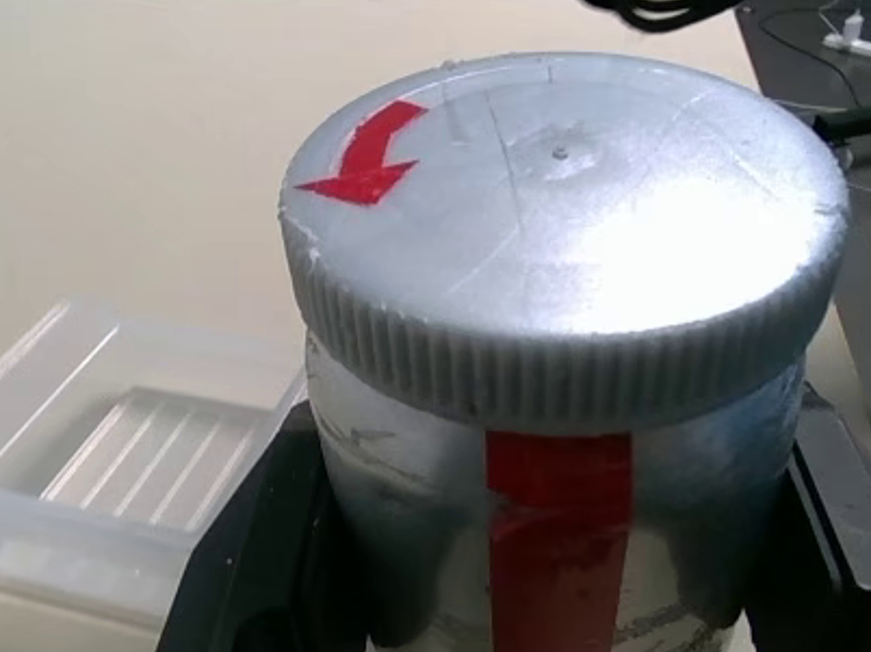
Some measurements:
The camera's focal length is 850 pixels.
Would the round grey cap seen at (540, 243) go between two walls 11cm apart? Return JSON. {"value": true}
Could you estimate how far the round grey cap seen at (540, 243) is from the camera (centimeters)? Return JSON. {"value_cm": 7.3}
